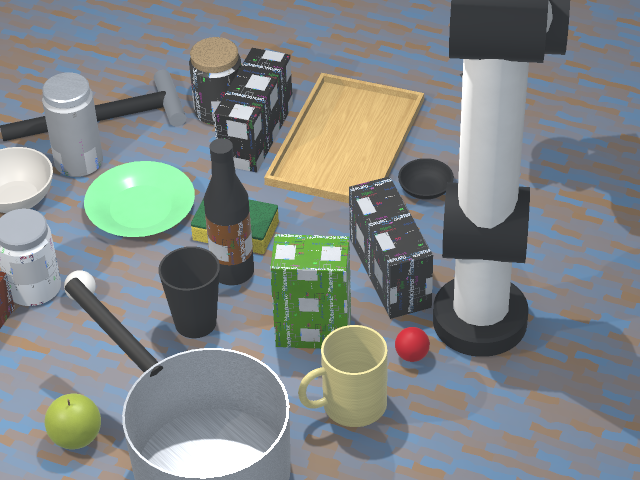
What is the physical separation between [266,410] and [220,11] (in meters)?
0.884

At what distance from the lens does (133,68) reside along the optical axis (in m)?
2.581

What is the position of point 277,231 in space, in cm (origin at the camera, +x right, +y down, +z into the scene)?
(-6.1, -1.2, 230.8)

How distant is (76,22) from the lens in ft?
8.765

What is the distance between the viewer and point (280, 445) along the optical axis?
190.7 centimetres

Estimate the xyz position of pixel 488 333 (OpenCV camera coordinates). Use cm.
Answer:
(22.0, 12.2, 211.2)

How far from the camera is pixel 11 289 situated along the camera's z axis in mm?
2198

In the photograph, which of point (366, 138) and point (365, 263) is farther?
point (366, 138)

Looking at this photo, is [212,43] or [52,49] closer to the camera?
[212,43]

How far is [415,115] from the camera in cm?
247.0

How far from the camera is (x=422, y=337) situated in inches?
82.74

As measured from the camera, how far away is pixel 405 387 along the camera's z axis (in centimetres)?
209.6

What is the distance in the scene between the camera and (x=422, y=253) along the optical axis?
2124mm

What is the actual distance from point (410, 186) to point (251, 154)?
23.8 centimetres

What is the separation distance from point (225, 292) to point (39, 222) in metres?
0.271

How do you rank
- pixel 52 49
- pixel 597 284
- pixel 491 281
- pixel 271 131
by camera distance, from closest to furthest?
pixel 491 281, pixel 597 284, pixel 271 131, pixel 52 49

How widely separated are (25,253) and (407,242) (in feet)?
1.664
